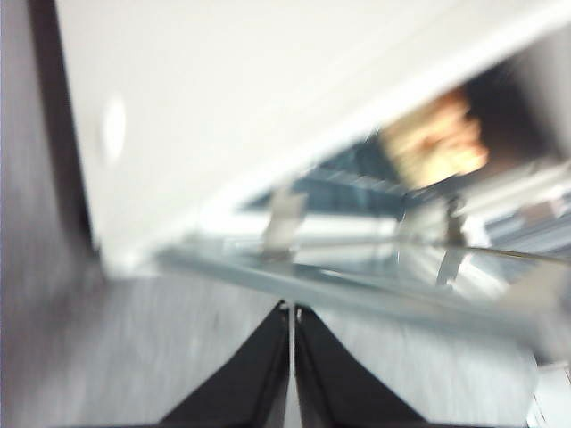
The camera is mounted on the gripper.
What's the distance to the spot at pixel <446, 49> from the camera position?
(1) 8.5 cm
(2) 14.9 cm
1
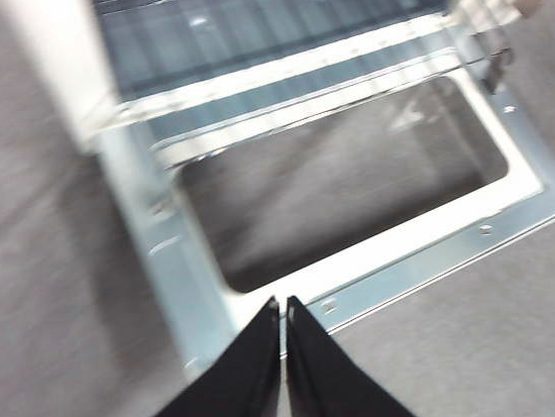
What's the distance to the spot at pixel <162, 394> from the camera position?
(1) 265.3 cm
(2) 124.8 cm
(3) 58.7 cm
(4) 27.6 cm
4
